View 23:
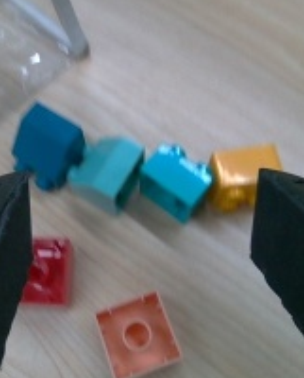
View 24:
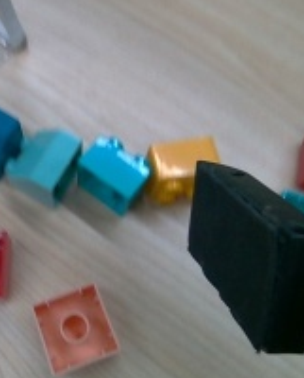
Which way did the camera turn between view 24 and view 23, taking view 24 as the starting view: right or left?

left

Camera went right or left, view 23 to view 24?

right

